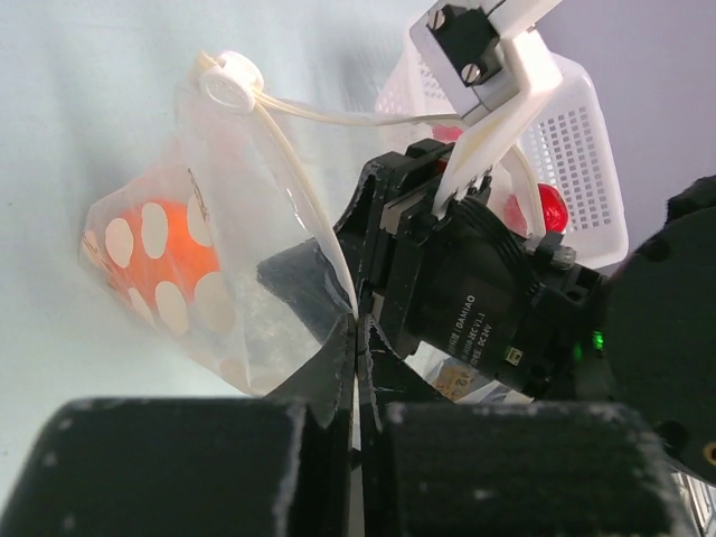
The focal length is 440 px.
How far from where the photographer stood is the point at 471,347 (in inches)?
6.53

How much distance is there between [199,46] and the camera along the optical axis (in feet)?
1.252

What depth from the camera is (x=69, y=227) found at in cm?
30.5

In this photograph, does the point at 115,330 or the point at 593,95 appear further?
the point at 593,95

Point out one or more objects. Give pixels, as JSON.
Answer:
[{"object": "fake food", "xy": [169, 252]}, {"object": "zip-top bag", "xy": [169, 291]}]

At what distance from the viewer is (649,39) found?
0.620m

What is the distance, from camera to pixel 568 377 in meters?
0.150

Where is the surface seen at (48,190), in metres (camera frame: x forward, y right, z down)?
(0.301, -0.209, -0.050)

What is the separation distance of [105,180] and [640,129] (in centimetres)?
71.5

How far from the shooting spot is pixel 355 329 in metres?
0.130

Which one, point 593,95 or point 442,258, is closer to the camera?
point 442,258

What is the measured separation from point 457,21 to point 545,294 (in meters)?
0.093

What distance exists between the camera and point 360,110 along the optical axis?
47.3 centimetres

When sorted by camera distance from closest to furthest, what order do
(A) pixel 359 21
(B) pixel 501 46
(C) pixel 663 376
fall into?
1. (C) pixel 663 376
2. (B) pixel 501 46
3. (A) pixel 359 21

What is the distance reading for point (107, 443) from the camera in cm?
3.3

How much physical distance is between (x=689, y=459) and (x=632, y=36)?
728 mm

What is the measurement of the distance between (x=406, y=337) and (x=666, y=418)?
9.0cm

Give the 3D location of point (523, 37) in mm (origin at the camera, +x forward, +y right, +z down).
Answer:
(131, 51, -68)
